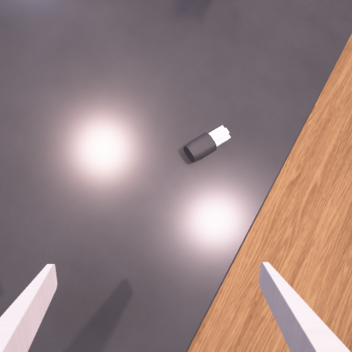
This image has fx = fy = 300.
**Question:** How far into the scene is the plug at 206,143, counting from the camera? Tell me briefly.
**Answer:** It's about 9.0in away.

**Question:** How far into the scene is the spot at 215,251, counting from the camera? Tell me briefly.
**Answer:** It's about 8.8in away.

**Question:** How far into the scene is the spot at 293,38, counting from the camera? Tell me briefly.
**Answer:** It's about 11.4in away.

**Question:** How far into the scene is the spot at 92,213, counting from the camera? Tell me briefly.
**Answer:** It's about 8.2in away.

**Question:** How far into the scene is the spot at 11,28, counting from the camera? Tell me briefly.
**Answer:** It's about 8.9in away.

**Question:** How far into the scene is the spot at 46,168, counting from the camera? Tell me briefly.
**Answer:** It's about 8.2in away.

